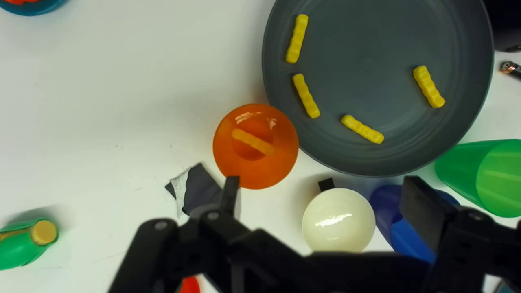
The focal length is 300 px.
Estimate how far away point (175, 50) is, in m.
0.33
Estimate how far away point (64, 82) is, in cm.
32.8
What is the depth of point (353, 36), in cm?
34.0
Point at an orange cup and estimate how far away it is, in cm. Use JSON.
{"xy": [254, 161], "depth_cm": 26.4}
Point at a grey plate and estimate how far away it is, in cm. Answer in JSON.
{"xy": [373, 38], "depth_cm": 34.2}
